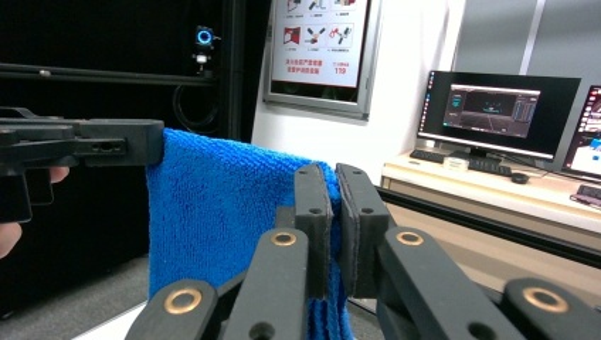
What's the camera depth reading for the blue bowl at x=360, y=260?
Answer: There isn't a blue bowl in this view.
Where in the image do you see the towel, and how far from the camera (in feet)?
Answer: x=213, y=213, 0.6 feet
